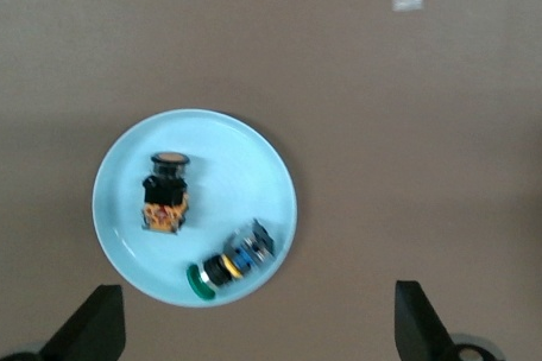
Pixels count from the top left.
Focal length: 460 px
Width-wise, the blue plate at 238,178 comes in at 0.187 meters.
